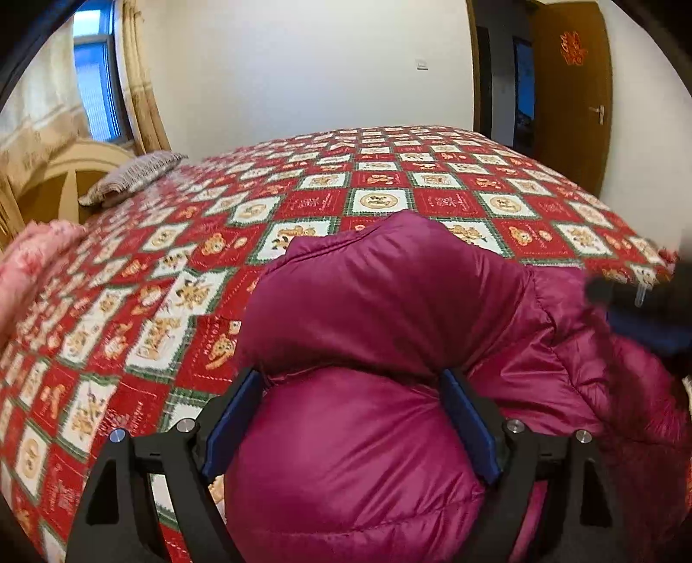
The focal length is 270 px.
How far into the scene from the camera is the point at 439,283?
0.349 ft

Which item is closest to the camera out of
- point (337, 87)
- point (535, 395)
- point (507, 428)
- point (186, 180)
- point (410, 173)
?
point (507, 428)

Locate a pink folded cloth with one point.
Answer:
(30, 259)

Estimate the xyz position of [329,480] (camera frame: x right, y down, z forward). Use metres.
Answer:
(-0.006, 0.055, 0.067)

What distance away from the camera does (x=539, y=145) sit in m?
1.74

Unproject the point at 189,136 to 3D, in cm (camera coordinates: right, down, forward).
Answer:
(-131.0, -133.6, 160.5)

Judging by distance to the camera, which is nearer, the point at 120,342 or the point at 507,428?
the point at 507,428

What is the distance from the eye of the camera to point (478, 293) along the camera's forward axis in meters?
0.11

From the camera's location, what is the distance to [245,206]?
0.39 metres

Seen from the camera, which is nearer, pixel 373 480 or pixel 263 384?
pixel 373 480

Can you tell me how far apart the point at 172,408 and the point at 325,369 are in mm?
129

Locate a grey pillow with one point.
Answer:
[133,175]

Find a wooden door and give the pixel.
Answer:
(570, 87)

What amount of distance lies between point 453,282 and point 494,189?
381mm

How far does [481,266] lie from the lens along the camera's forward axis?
11.1cm

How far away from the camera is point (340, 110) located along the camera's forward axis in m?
1.62

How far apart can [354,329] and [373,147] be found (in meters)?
0.71

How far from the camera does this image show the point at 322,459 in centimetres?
7.2

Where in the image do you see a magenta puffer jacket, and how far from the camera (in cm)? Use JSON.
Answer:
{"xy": [381, 303], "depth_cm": 10.5}

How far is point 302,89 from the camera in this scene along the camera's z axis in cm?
149.2

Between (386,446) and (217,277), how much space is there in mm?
244
